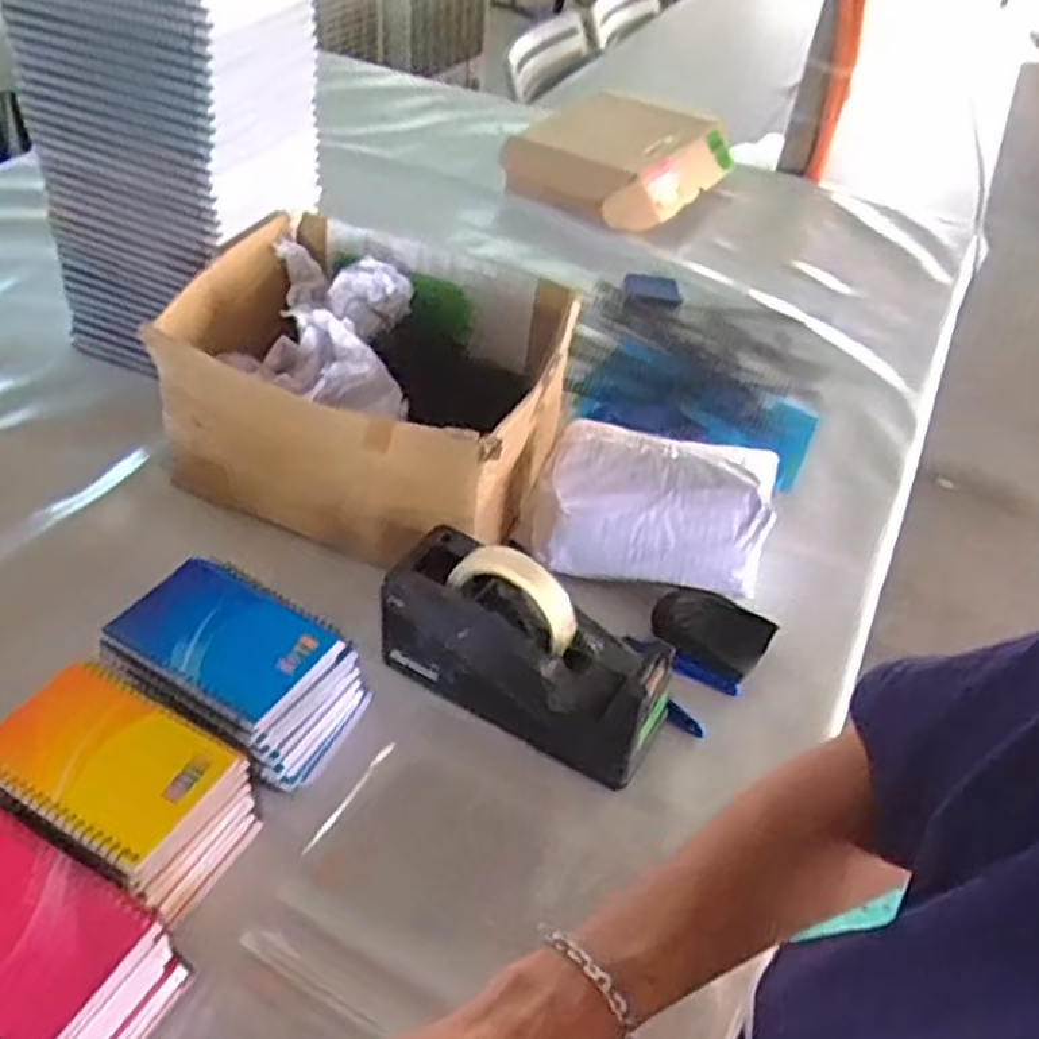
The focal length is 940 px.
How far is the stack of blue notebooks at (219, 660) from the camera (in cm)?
63.9
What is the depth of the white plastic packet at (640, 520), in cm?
77.7
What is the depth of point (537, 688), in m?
0.62
